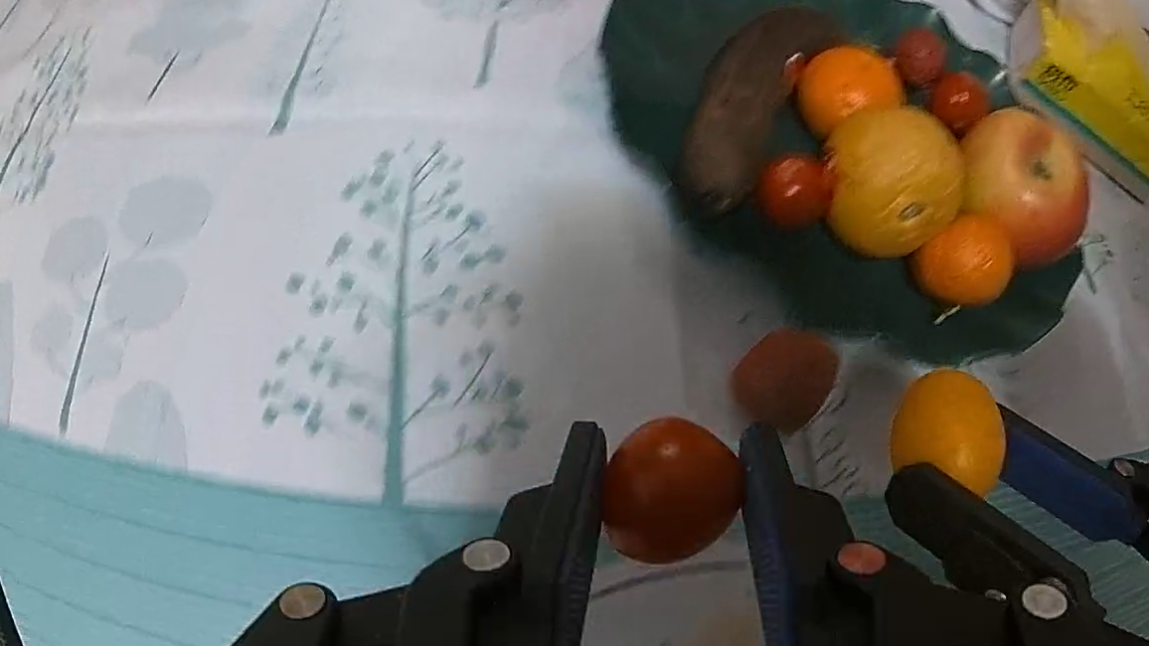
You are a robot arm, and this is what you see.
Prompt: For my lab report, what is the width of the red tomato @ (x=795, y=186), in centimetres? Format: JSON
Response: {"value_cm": 2.6}

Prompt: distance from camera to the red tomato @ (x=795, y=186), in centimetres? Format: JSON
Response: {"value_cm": 20.9}

